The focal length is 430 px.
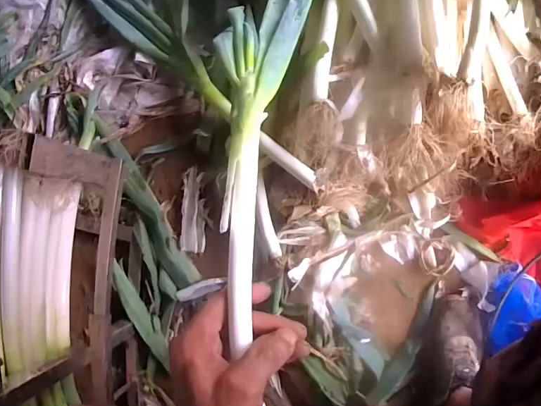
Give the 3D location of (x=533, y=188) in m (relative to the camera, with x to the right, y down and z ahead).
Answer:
(0.410, -0.016, 0.593)

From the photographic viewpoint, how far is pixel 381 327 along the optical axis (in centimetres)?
70.4

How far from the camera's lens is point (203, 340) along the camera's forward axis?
0.942 feet

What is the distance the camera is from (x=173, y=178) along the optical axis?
772mm

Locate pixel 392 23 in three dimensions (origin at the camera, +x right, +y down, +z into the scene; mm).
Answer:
(165, -254, 558)

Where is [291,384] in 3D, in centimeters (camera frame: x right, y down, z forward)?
(2.3, 31.4, 70.9)

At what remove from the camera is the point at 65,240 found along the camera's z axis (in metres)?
0.557

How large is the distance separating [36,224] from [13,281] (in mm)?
79

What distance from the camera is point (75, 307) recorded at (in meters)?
0.787

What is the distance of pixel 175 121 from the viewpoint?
0.759 metres

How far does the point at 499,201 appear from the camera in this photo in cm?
66.3

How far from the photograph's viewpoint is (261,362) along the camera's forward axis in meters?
0.278

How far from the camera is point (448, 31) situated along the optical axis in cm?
55.0
